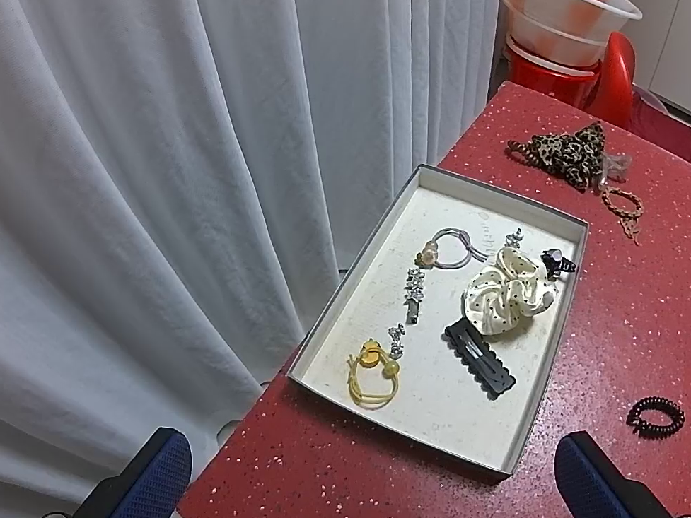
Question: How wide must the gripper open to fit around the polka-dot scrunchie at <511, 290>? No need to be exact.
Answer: 9 cm

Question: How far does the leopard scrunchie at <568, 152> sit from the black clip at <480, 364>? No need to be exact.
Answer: 31 cm

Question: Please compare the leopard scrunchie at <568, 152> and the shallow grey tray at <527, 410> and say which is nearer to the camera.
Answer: The shallow grey tray

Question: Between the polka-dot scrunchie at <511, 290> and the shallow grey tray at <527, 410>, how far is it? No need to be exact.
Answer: 11 cm

